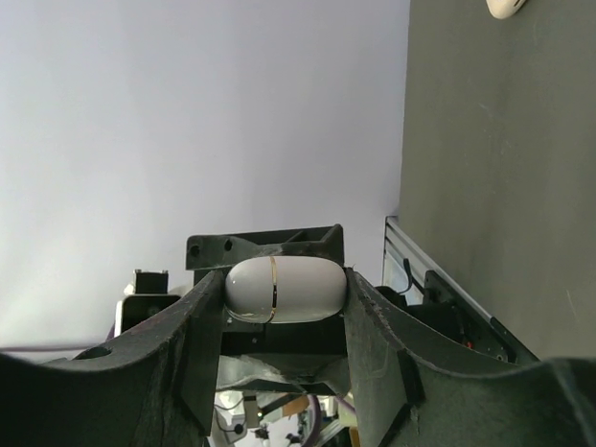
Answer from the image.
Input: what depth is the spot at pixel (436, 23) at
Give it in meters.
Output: 0.496
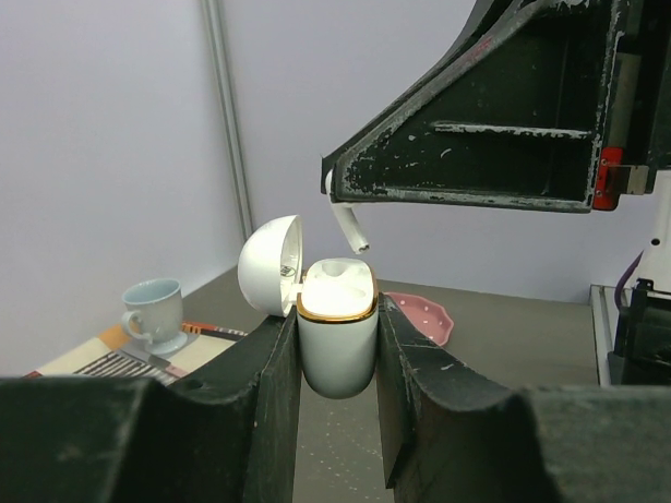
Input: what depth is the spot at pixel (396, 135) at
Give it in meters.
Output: 0.135
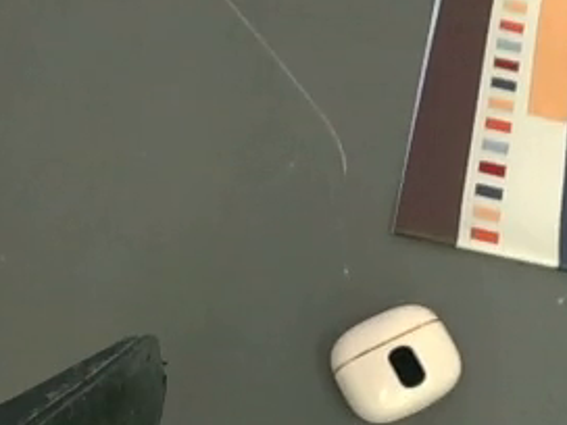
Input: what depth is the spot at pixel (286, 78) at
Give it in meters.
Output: 0.441
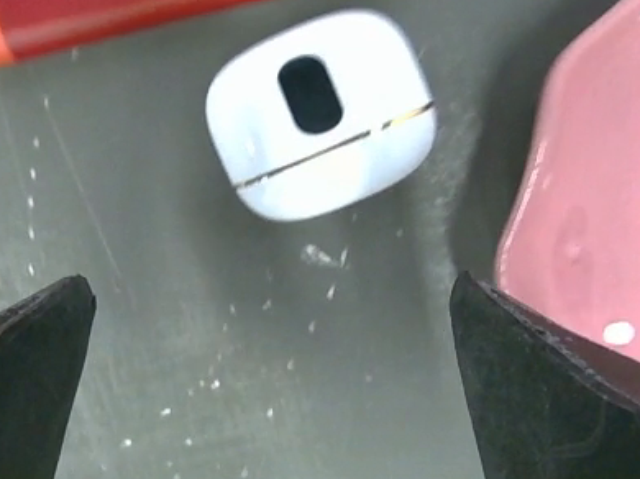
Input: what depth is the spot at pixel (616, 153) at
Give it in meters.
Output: 0.165
